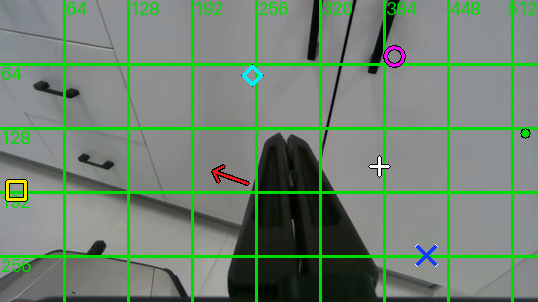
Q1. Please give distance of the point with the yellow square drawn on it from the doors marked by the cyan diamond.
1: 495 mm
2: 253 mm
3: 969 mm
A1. 3

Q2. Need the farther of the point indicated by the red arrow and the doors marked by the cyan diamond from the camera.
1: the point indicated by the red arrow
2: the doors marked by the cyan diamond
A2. 1

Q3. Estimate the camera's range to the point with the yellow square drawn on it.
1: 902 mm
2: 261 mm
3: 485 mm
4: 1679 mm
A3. 1

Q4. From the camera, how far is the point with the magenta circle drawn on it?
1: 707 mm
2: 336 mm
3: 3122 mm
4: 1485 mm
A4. 2

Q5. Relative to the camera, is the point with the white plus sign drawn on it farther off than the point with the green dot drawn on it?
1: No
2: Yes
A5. 2

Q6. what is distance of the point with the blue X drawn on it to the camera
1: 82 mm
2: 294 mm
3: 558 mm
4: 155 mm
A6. 3

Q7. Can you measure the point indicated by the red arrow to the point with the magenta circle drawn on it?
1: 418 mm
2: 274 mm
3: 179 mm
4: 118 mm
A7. 1

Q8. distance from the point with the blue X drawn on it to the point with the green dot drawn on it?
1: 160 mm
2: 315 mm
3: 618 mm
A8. 2

